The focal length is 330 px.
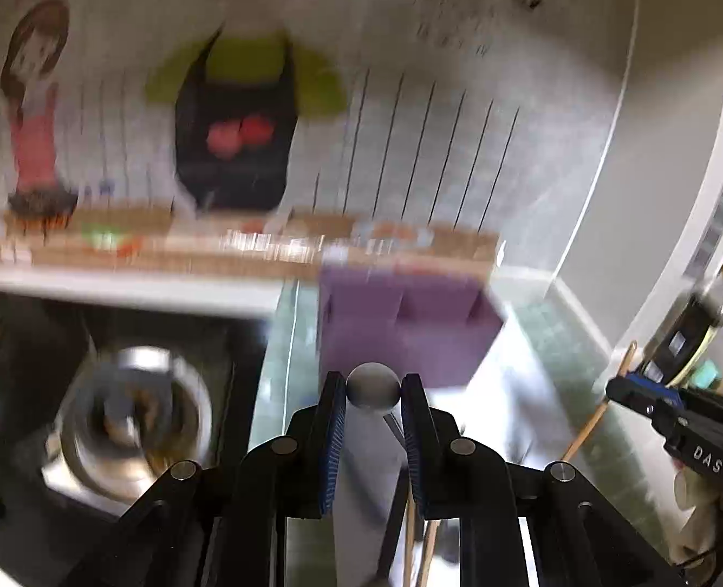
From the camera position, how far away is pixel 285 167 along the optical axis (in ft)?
1.300

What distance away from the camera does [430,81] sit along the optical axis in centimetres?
34.1

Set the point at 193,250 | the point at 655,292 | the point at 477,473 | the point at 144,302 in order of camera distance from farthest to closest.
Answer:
the point at 193,250 → the point at 144,302 → the point at 655,292 → the point at 477,473

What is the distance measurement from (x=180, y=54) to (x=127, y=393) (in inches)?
15.28

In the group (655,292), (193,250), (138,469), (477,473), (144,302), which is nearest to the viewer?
(477,473)

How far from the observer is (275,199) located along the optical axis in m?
0.422

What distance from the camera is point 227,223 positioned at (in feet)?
1.427

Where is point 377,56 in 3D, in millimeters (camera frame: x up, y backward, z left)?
(279, -319, -17)

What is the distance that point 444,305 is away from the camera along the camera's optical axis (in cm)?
37.7

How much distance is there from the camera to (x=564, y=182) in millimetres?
428

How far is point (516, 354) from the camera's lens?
435 millimetres

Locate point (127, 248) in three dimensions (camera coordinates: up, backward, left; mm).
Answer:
(70, -425, 367)

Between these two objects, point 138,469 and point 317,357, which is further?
point 317,357

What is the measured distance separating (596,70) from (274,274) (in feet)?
1.897

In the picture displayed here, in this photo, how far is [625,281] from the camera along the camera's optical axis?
36.9 centimetres

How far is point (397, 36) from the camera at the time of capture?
0.303m

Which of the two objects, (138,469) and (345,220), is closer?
(138,469)

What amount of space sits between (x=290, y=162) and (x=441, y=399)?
0.340 metres

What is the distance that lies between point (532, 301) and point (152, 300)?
613 mm

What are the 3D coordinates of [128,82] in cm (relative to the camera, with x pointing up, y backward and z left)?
(27.6, -28.9, 30.8)

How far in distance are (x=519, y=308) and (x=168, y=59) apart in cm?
64.8

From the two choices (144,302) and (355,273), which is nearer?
(355,273)

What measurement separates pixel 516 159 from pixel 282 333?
392 mm
